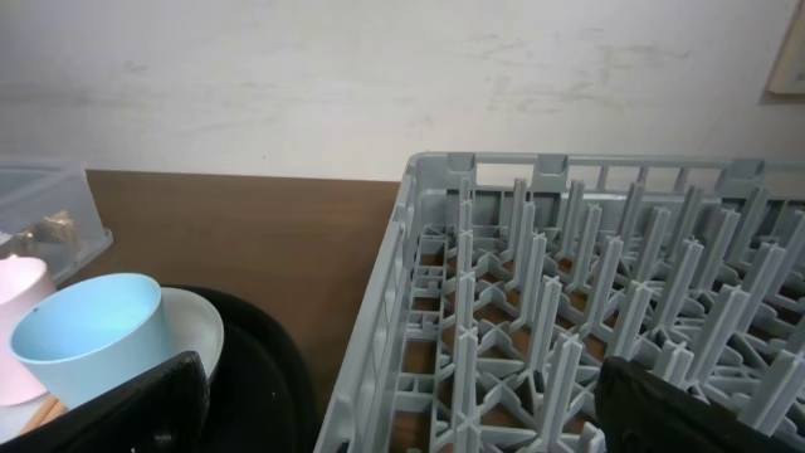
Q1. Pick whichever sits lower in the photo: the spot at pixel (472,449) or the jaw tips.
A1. The spot at pixel (472,449).

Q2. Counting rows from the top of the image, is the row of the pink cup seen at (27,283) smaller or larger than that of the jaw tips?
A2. Smaller.

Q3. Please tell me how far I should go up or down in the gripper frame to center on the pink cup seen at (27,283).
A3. Down by 84 mm.

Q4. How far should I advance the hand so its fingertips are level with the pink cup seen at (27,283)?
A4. 168 mm.

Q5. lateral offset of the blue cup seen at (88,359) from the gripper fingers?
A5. Left by 162 mm.

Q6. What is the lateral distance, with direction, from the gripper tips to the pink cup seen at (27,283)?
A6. Left by 262 mm.

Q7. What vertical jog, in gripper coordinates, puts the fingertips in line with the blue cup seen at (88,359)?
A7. Down by 79 mm.

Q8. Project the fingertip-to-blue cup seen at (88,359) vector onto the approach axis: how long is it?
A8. 89 mm.

